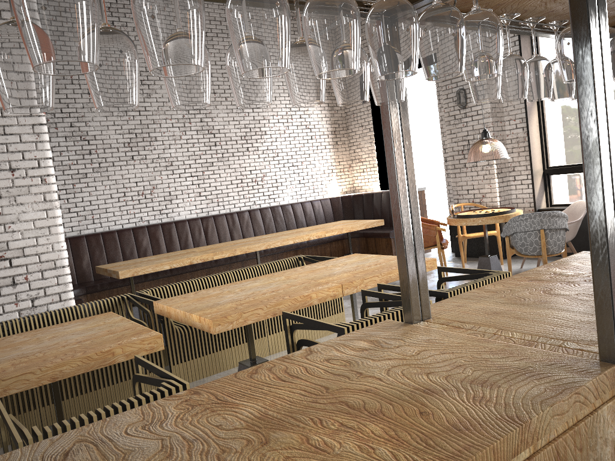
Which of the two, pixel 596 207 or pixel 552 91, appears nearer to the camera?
pixel 596 207

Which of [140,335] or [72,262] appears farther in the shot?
[72,262]

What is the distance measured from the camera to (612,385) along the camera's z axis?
1107 mm

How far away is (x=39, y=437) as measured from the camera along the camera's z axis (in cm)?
190

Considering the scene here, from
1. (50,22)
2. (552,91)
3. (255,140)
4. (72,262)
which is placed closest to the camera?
(50,22)

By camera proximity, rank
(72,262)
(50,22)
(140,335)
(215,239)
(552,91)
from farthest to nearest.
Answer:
1. (215,239)
2. (72,262)
3. (140,335)
4. (552,91)
5. (50,22)

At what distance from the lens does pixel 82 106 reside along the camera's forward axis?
25.8 ft

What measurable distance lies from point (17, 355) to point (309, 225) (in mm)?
6909

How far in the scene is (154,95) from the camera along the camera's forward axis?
8500mm

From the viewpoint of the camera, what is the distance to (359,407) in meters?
1.07

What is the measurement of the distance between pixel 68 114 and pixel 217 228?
275cm

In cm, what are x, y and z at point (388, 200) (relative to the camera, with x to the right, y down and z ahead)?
(144, -34, 950)

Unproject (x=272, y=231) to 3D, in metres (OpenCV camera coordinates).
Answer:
(-0.59, 0.20, 9.13)

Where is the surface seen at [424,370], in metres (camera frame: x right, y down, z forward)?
(0.27, 0.35, 1.22)

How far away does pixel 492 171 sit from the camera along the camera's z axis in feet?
25.8

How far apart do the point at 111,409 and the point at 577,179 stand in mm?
7229

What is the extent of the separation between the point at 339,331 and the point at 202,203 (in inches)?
257

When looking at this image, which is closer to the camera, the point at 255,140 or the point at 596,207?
the point at 596,207

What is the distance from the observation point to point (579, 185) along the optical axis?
750 cm

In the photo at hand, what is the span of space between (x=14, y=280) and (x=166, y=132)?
4.82 m

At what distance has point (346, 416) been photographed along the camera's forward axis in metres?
1.03

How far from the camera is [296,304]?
138 inches

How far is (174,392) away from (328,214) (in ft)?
25.4
